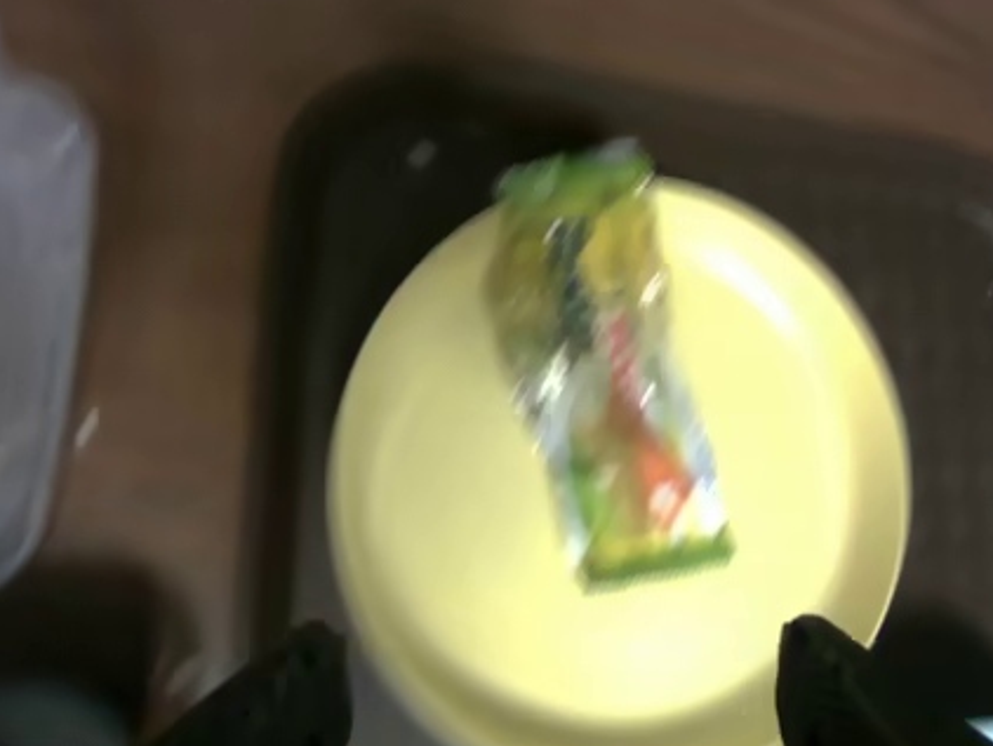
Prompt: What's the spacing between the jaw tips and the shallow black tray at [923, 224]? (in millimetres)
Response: 268 millimeters.

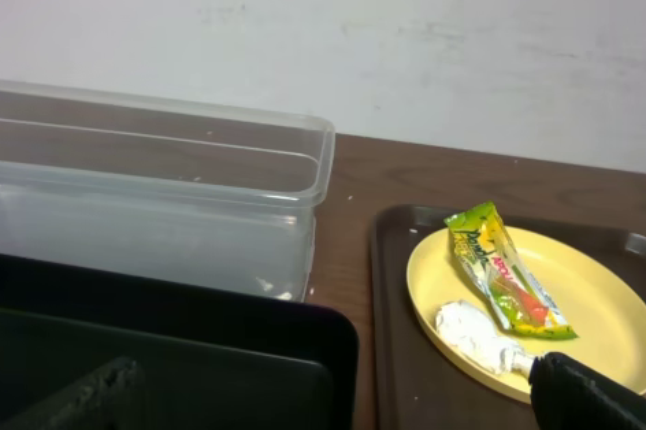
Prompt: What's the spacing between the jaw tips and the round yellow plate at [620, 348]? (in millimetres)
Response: 310 millimeters.

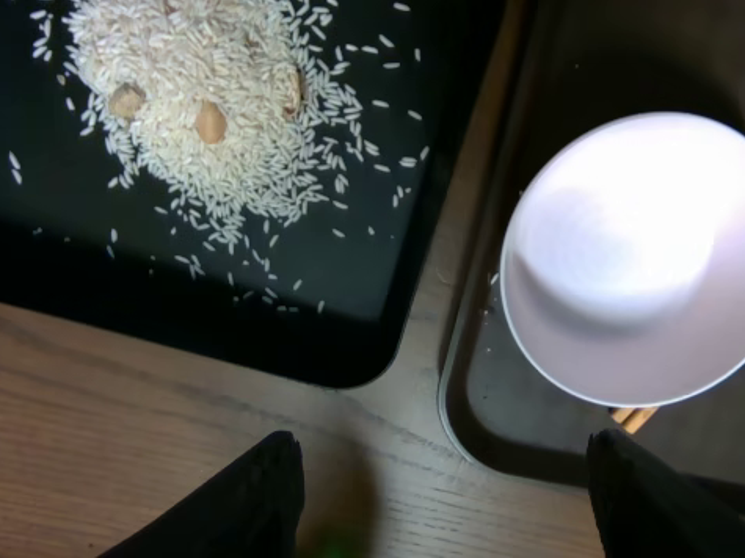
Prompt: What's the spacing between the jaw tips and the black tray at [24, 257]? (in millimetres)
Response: 243 millimeters.

